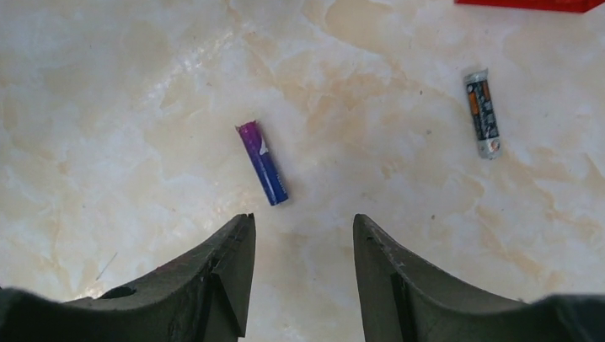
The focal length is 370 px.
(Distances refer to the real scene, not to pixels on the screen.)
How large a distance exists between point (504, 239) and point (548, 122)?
0.063 m

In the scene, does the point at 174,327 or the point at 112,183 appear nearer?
the point at 174,327

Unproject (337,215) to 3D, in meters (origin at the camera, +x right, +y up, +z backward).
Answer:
(0.018, -0.023, -0.189)

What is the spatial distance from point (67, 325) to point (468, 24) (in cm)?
19.7

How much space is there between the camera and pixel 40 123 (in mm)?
198

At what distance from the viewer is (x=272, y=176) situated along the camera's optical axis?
0.183m

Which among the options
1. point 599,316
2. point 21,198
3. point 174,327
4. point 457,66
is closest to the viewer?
point 599,316

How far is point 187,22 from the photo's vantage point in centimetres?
18.8

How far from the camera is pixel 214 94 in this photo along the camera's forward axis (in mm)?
190

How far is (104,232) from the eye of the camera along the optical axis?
199mm

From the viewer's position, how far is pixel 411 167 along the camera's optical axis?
18.5 centimetres

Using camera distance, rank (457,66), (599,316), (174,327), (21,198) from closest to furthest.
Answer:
(599,316) → (174,327) → (457,66) → (21,198)

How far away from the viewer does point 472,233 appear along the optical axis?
0.185 m

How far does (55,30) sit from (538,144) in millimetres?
257

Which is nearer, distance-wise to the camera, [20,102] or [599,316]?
[599,316]

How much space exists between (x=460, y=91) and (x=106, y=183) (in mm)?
191

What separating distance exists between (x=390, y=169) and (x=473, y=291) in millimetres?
115

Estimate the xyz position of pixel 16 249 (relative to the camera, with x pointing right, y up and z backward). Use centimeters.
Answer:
(-15.9, -4.4, -20.4)

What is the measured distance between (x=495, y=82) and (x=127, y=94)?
189mm

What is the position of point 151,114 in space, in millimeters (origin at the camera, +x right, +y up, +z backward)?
(-79, 29, -193)

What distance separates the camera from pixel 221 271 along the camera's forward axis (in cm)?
9.2

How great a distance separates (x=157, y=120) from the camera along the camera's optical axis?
0.633ft
